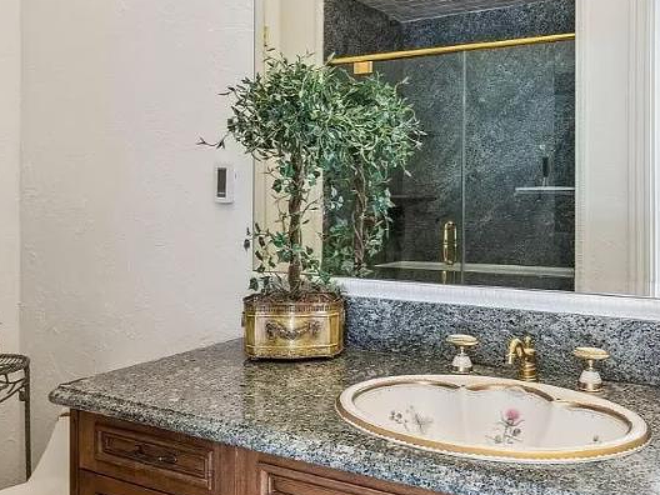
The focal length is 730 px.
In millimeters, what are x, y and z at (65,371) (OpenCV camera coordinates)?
(-850, 405, 2623)

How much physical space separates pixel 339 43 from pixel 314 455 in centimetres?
110

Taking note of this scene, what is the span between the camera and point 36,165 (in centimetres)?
268

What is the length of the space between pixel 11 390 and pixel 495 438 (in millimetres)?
1842

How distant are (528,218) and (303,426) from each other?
69 cm

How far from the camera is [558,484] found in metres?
0.98

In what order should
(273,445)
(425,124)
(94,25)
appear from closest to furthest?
(273,445) < (425,124) < (94,25)

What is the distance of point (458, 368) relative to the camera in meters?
1.54

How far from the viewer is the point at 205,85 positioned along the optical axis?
2.18 meters

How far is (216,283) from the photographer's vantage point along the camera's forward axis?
2174mm

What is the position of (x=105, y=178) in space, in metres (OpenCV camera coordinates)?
(-0.69, -0.22, 2.45)

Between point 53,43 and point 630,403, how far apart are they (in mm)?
2190

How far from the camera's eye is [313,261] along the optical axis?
1790 millimetres

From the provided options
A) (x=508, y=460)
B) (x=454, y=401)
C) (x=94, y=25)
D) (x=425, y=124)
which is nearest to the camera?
(x=508, y=460)

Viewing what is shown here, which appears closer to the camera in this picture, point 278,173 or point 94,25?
point 278,173

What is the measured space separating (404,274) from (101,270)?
3.65 ft

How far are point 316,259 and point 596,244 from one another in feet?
2.27

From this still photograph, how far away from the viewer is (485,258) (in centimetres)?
169

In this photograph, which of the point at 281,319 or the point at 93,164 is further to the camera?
the point at 93,164

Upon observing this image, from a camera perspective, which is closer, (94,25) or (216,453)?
(216,453)

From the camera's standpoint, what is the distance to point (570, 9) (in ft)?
4.97

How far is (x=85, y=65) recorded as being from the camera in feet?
8.20

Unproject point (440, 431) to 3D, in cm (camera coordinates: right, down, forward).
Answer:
(23, 37, 148)
